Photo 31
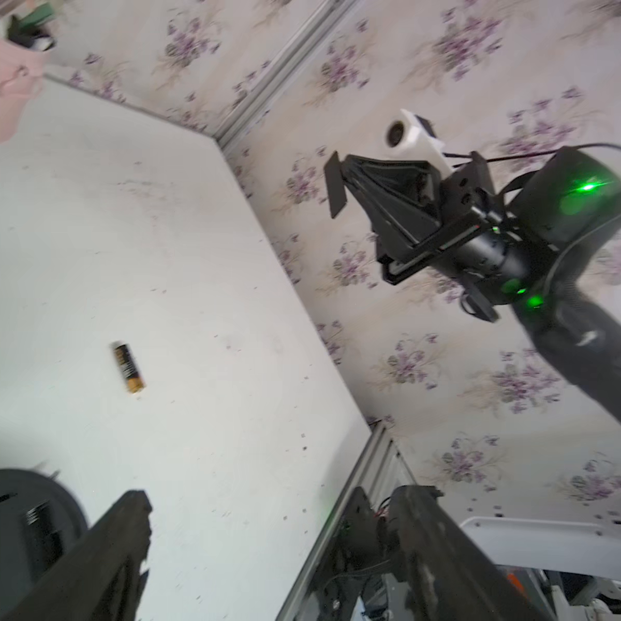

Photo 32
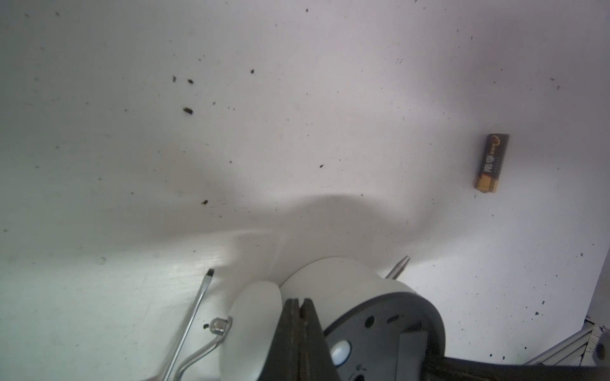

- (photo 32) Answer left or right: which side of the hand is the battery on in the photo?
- Right.
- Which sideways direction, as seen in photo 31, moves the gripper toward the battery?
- Left.
